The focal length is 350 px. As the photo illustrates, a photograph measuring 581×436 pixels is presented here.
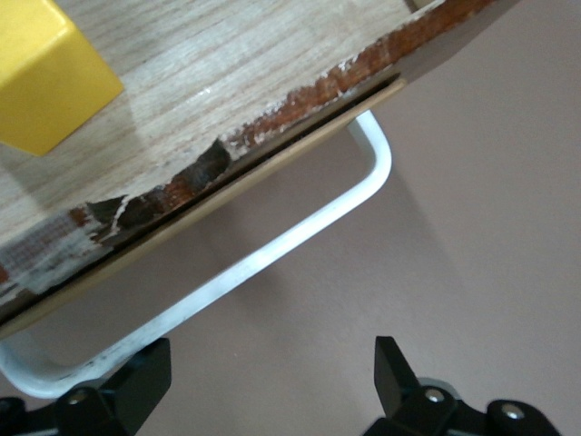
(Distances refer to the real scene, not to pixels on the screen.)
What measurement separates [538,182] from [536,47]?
127 mm

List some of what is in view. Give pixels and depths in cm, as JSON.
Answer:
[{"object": "tray", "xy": [236, 64], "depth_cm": 18.9}, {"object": "yellow block", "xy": [44, 81], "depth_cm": 14.0}, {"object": "handle", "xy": [272, 255], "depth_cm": 14.5}]

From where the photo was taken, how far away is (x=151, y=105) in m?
0.184

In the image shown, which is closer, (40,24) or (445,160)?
(40,24)

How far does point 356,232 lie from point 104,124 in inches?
7.80

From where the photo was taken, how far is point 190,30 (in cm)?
18.7

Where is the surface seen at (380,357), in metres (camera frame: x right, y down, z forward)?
(0.034, 0.053, 0.137)

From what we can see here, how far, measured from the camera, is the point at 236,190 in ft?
0.455

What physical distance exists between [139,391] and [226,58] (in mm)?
163

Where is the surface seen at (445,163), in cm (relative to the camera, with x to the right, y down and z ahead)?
(13.4, -5.1, 30.9)

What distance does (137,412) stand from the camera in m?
0.124

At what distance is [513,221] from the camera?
1.025 ft

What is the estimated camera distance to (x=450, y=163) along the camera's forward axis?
31.0 centimetres

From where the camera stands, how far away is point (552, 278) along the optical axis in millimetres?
312

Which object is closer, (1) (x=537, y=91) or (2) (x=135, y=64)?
(2) (x=135, y=64)

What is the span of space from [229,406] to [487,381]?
21.7cm

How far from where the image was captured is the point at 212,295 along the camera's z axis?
141 millimetres

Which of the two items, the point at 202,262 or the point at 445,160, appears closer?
the point at 202,262
